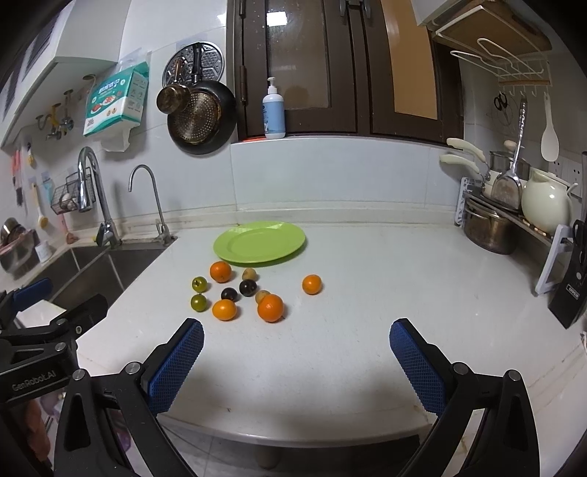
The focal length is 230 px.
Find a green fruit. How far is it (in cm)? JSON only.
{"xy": [198, 284], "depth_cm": 37.9}
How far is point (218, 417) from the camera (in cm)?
18.6
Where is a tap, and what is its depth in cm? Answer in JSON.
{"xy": [106, 232], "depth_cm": 59.2}
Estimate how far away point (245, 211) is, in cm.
65.6
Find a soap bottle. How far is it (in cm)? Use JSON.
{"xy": [274, 111], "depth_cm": 52.7}
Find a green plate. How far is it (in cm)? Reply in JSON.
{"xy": [255, 242], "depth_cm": 54.8}
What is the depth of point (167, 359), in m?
0.071
